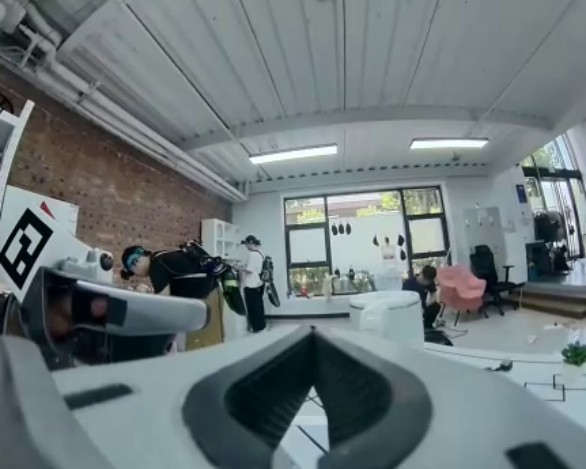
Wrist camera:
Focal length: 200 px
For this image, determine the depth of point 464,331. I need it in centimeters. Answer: 197.4 centimeters.
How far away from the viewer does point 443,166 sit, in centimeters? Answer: 343.5 centimeters.
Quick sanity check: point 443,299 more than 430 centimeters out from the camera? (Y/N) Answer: N.
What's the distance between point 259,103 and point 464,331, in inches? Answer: 147.8 inches.
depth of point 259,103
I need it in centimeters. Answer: 208.3 centimeters.
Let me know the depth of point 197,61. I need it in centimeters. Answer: 145.4 centimeters.
